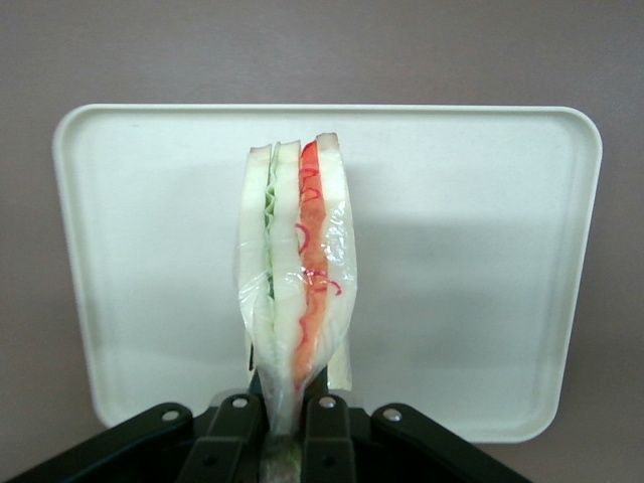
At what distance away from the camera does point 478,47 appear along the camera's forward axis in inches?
10.28

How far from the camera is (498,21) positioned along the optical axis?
257mm

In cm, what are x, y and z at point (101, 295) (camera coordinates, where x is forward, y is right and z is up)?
(30.7, -17.7, -3.8)

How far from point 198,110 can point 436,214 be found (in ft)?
0.609

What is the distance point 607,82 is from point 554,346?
7.80 inches

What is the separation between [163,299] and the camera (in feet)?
1.007

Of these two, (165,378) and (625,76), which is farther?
(165,378)

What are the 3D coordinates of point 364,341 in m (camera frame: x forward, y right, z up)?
(0.313, 0.032, -0.076)

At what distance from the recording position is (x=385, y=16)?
258 millimetres

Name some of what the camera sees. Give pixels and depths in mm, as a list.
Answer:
- cream tray (482,253): 294 mm
- sandwich (296,271): 146 mm

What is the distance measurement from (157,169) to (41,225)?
10.4 centimetres

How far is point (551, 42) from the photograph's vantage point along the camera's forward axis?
0.260 metres

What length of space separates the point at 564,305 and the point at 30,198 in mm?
415

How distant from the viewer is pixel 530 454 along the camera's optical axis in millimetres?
337

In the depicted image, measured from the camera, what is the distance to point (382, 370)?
1.047 ft

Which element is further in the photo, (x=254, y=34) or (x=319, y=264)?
(x=254, y=34)

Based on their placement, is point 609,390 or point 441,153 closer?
point 441,153

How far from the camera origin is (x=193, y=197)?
0.287m
